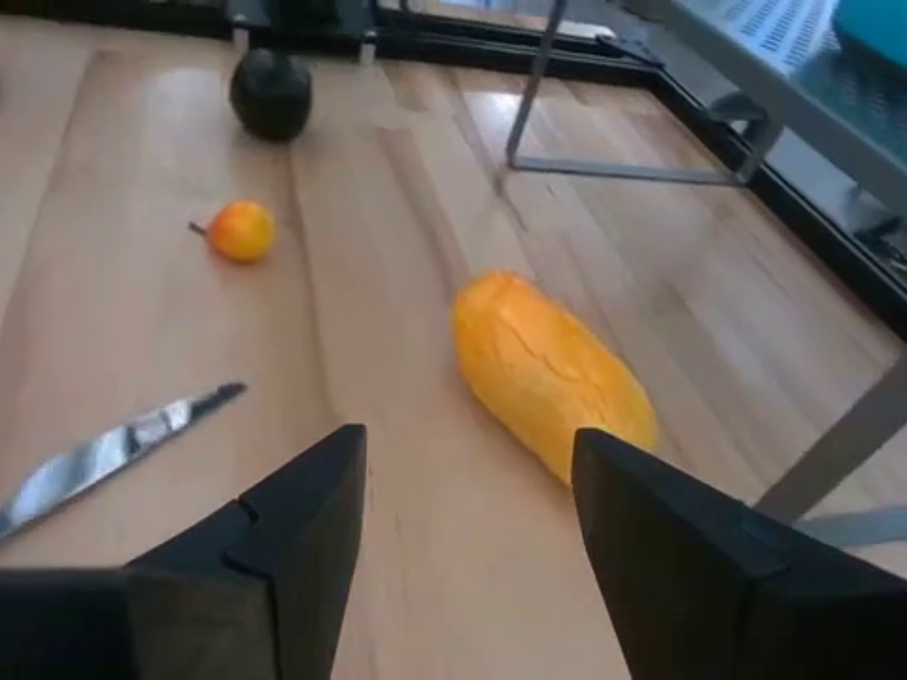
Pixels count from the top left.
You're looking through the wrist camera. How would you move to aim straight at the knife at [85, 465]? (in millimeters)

Left 137mm, down 67mm.

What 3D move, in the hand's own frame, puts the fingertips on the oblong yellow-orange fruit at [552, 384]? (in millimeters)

Right 42mm, down 47mm, forward 132mm.

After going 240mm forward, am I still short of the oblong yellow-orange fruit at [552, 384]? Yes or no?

No.

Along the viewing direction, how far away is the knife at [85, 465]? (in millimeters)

229mm.

